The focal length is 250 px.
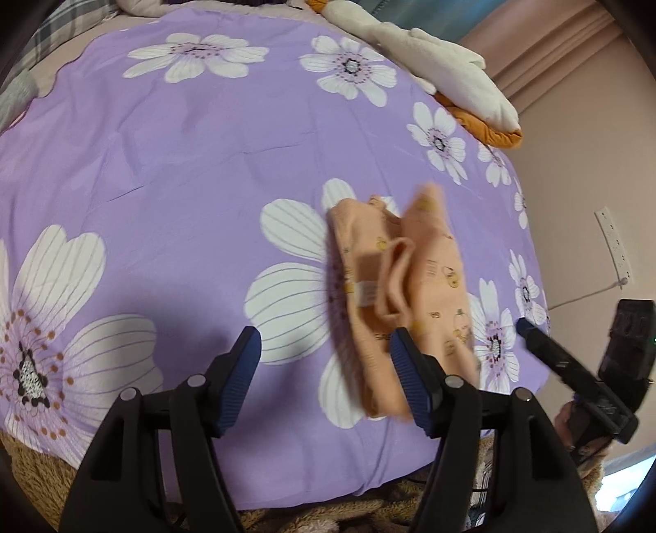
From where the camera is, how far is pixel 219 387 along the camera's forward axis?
0.235 ft

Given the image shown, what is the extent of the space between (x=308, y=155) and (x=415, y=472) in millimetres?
385

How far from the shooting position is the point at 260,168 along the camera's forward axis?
0.237 metres

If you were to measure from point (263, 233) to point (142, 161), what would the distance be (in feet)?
0.463

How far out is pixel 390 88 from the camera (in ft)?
1.544

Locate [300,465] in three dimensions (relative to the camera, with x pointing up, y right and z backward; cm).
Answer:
(-15.0, -2.2, -14.6)

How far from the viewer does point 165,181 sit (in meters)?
0.177

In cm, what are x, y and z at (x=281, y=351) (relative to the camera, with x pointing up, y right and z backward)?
(-6.3, -3.6, -17.9)

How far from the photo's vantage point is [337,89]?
40.1 cm

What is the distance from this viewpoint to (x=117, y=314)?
0.124 metres

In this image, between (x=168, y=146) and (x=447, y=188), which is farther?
(x=447, y=188)

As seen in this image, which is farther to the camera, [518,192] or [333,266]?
[518,192]

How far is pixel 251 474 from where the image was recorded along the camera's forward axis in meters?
0.127

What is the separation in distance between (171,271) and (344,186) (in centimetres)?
21.3

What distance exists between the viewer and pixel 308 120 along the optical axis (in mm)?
312

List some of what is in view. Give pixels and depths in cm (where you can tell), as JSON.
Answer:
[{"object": "small orange garment", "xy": [427, 279]}, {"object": "purple flowered bedspread", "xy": [184, 164], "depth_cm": 19.2}, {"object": "socket strip", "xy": [615, 246]}]

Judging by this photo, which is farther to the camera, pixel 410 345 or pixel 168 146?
pixel 168 146

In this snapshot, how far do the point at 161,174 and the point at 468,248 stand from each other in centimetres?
46.8
